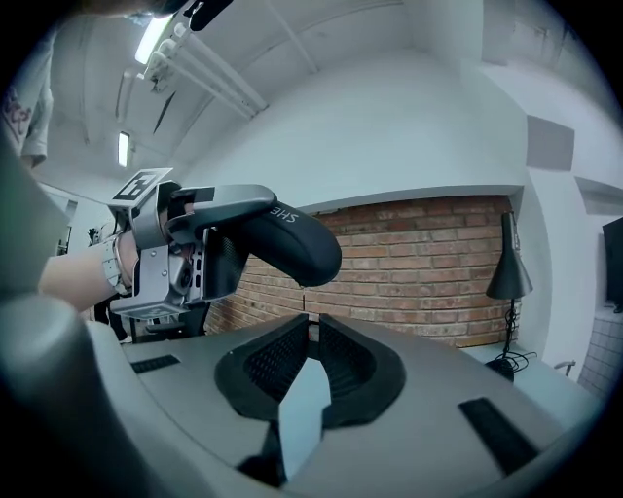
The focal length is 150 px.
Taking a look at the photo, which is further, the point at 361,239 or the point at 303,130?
the point at 303,130

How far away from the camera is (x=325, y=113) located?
0.87m

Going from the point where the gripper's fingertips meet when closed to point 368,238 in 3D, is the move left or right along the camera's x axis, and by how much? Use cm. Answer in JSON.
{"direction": "right", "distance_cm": 27.7}

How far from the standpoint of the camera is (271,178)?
0.97m

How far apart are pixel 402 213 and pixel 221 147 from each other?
8.221 feet

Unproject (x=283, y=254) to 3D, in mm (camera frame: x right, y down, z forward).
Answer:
(-27, 9, 136)

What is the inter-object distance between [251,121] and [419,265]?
230.7 cm

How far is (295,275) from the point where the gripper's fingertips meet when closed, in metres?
0.04

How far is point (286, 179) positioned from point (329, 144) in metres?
0.34

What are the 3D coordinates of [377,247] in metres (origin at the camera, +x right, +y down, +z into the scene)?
(0.303, 0.015, 0.653)

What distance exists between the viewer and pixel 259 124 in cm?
133.5

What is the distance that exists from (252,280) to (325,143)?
3.459ft

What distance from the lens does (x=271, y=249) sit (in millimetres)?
138

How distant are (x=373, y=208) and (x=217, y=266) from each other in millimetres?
711

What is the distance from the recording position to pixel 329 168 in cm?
74.0

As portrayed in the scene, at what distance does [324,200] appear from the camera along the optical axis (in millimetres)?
710

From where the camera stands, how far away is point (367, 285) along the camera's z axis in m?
0.64

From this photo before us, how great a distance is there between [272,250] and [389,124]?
928mm

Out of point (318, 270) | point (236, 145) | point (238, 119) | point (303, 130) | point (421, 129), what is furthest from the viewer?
point (238, 119)

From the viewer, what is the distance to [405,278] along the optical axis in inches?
22.39

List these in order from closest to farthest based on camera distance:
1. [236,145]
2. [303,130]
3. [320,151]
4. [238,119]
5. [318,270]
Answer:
[318,270] → [320,151] → [303,130] → [236,145] → [238,119]

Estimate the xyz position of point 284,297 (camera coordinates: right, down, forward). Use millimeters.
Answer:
(-167, 321, 856)

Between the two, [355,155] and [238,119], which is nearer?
[355,155]

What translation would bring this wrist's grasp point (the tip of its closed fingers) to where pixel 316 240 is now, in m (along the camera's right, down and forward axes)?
(0.011, -0.056, 0.031)

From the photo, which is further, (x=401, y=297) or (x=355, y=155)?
(x=355, y=155)

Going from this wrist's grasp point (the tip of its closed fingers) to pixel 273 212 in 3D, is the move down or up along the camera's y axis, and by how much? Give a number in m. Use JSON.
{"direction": "up", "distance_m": 0.084}

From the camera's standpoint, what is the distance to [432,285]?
1.664ft
